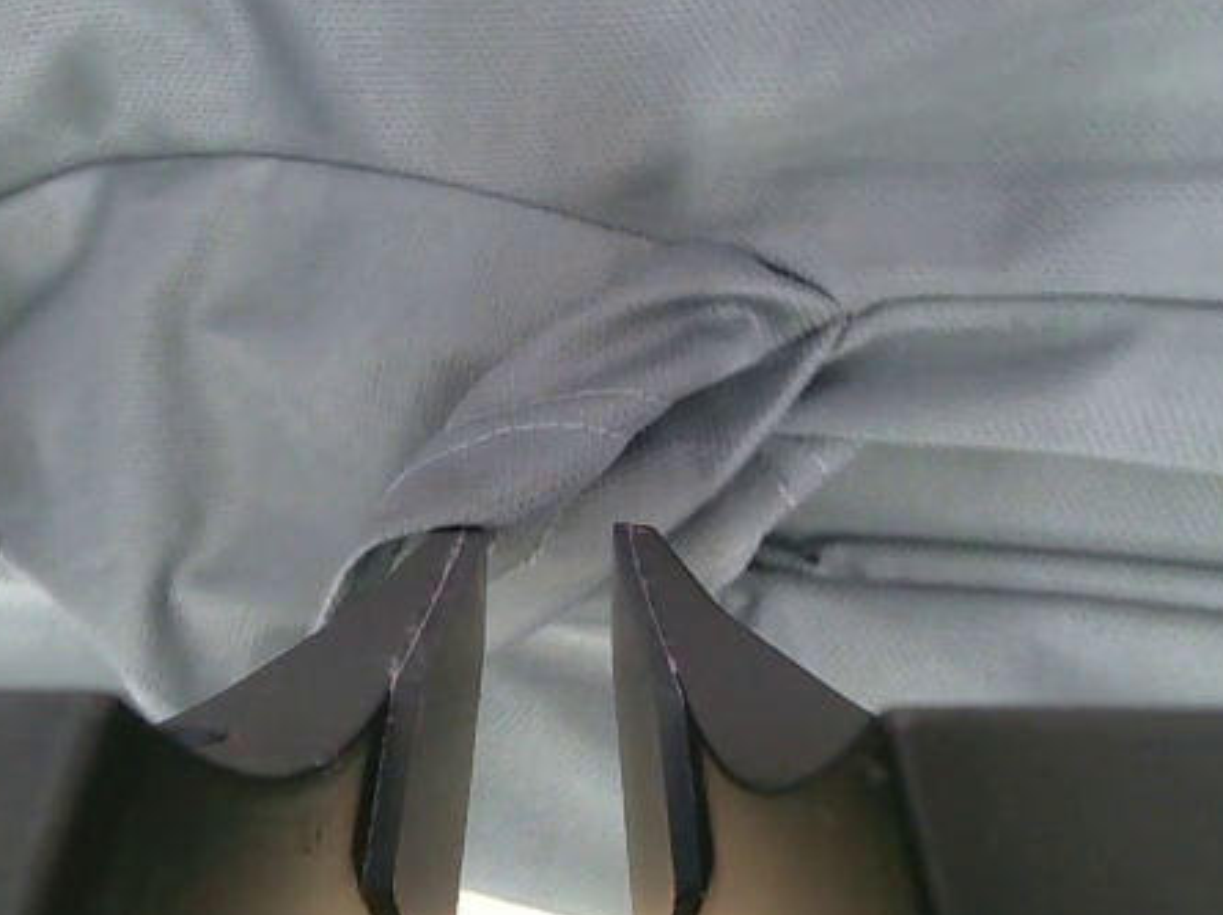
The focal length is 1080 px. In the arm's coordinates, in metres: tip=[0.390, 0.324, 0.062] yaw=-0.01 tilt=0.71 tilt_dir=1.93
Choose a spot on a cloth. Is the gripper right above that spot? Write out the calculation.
Cloth: pixel (878, 179)
Where the gripper would land: (572, 523)
Offset right in the picture ≈ 0.041 m
Offset up in the picture ≈ 0.052 m
Picture right, in the arm's axes = (cos(yaw), sin(yaw)) = (cos(-0.01), sin(-0.01)) = (1.000, -0.010)
Picture up, in the arm's axes = (-sin(yaw), cos(yaw)) = (0.010, 1.000)
Move = offset right · picture right + offset up · picture up = 0.041 · (1.000, -0.010) + 0.052 · (0.010, 1.000) = (0.042, 0.052) m
Target = tip + move = (0.390, 0.324) + (0.042, 0.052) = (0.432, 0.376) m
Length of the move = √(0.042² + 0.052²) = 0.067 m
Lined up (within 0.02 m)? 0.067 ≥ 0.02, so no
